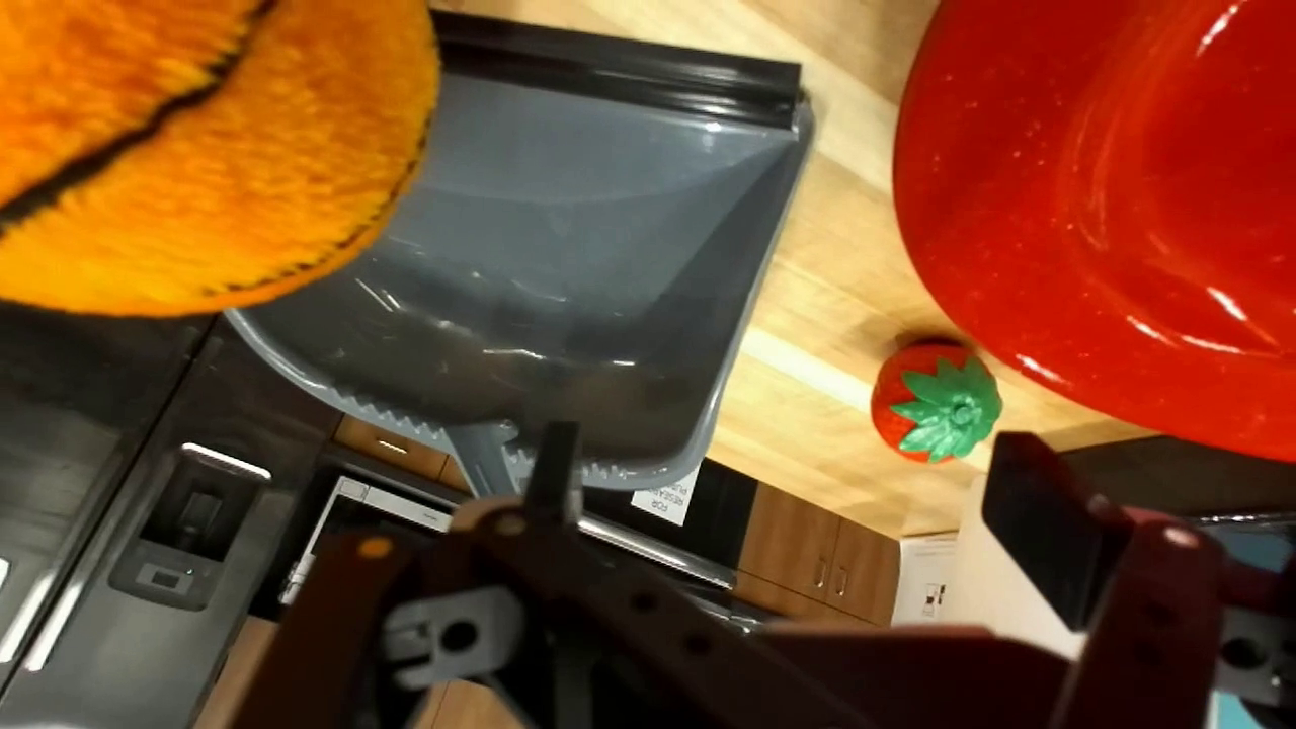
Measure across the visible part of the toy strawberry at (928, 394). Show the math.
True span ≈ 4.3 cm
Endpoints: (891, 355), (976, 446)
Span in the image = √((976 − 891)² + (446 − 355)²) = 125 px
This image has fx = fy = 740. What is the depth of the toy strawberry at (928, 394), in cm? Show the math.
Depth = focal length × true span ÷ span in the image = 740 × 4.3 ÷ 125 = 25.5 cm
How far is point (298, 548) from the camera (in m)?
2.156
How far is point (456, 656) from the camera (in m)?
0.111
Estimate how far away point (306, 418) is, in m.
2.193
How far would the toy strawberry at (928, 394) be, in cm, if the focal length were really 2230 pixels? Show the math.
Depth = focal length × true span ÷ span in the image = 2230 × 4.3 ÷ 125 = 76.7 cm
